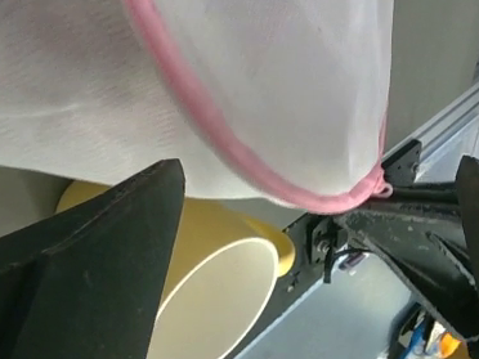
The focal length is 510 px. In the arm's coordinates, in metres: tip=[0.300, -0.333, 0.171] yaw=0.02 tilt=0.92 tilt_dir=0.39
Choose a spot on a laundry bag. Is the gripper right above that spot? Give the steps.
Laundry bag: pixel (57, 35)
Where the gripper would land: (310, 167)
Error right in the image: about -0.034 m
Error up in the image: about 0.036 m
Image right, in the arm's axes = (cos(yaw), sin(yaw)) = (cos(0.02), sin(0.02)) = (1.000, 0.020)
Image up, in the arm's axes = (-sin(yaw), cos(yaw)) = (-0.020, 1.000)
Move = error right * image right + error up * image up = -0.034 * (1.000, 0.020) + 0.036 * (-0.020, 1.000) = (-0.035, 0.035) m
Goal = tip + move = (0.300, -0.333) + (-0.035, 0.035) = (0.265, -0.298) m
Distance to move = sqrt((-0.035)^2 + 0.035^2) = 0.049 m
Lined up (within 0.02 m)? 0.049 >= 0.02, so no
